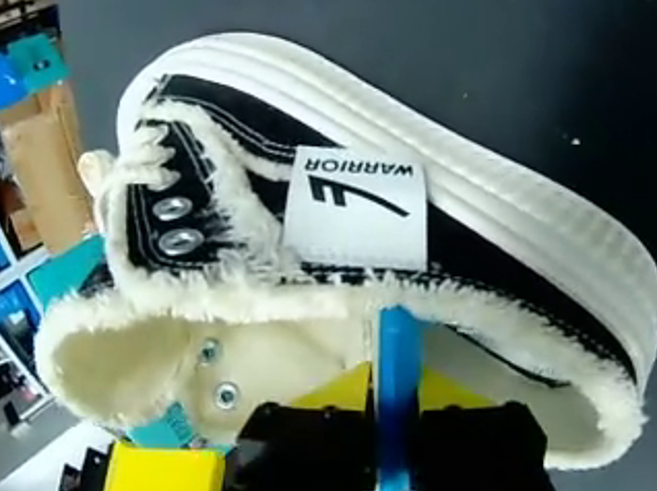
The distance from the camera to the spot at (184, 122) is 15 cm.
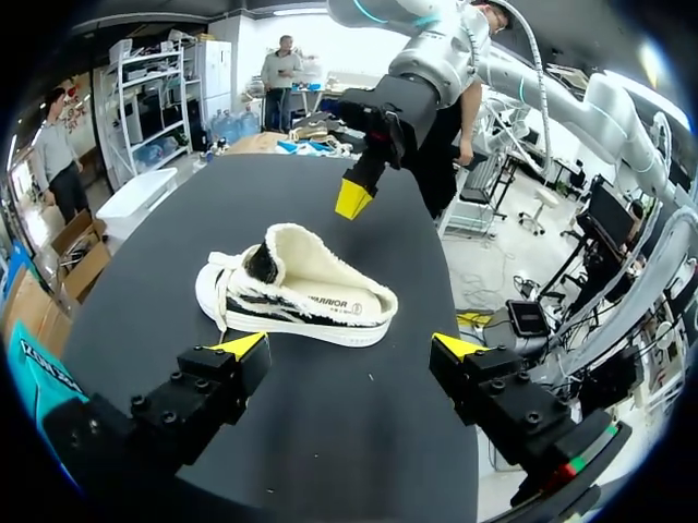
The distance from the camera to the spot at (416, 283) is 35 cm.
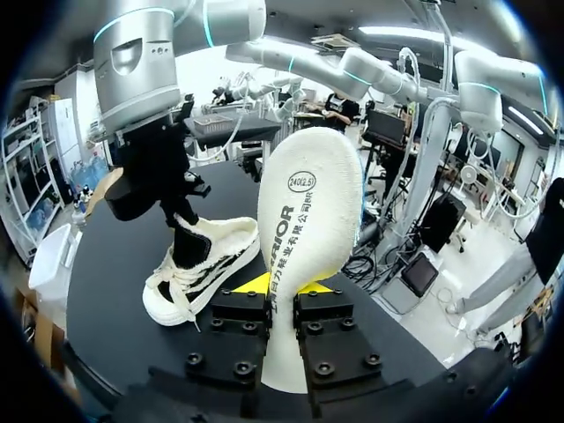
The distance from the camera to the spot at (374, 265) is 106 cm.
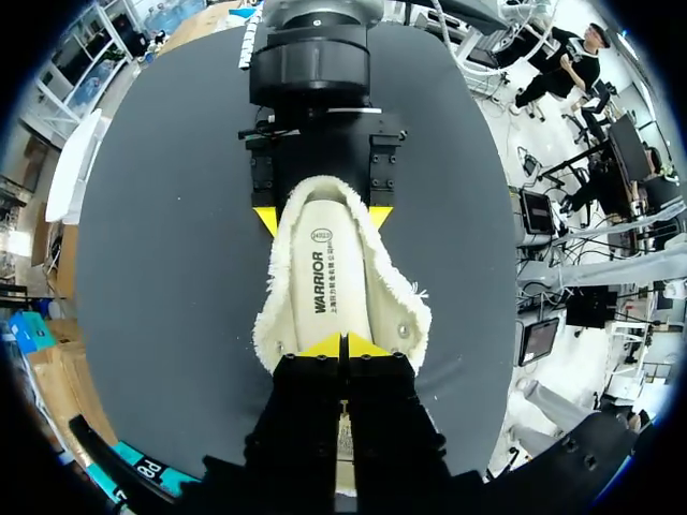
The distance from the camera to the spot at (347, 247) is 17 cm.
